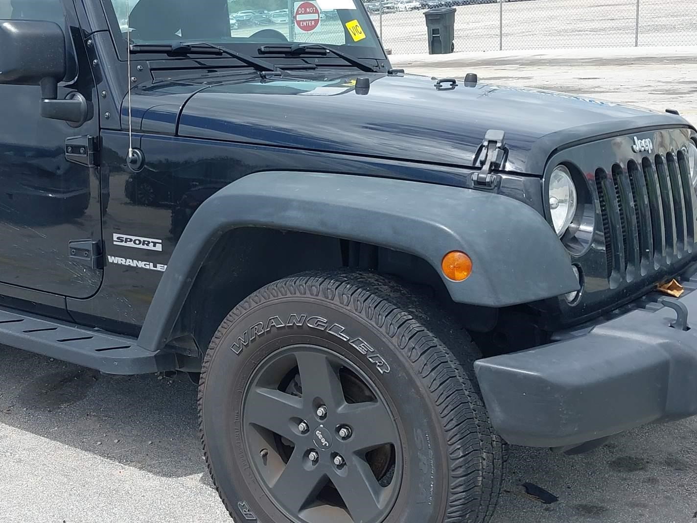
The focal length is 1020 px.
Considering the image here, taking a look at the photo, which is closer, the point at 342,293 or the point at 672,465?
the point at 342,293

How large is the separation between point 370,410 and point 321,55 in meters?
1.82

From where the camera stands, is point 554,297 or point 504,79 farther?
point 504,79

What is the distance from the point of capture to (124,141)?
10.7 feet

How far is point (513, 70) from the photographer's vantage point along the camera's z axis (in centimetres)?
1853

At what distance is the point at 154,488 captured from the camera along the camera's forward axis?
354cm

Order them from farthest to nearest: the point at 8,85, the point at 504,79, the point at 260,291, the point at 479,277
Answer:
the point at 504,79
the point at 8,85
the point at 260,291
the point at 479,277

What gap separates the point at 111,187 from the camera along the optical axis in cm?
330

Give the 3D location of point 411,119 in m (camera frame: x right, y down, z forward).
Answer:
(0.18, -0.40, 2.90)

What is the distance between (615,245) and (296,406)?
1020 mm

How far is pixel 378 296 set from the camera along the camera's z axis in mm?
2702

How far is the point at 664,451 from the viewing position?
12.5 feet

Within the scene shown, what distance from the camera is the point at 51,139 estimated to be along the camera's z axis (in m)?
3.40

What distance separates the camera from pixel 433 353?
8.56 feet

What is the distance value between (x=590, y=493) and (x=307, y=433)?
1.17m

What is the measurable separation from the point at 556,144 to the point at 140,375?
2.24m

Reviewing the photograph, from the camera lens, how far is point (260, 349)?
113 inches

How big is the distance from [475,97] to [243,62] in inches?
34.9

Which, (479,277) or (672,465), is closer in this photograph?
(479,277)

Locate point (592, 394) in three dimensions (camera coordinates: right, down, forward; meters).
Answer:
(0.58, 0.32, 2.53)

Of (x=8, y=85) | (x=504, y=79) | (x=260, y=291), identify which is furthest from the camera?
(x=504, y=79)

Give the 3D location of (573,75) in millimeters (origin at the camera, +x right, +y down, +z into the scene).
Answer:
(3583, -2985, 16810)

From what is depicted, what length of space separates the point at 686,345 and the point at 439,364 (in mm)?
642
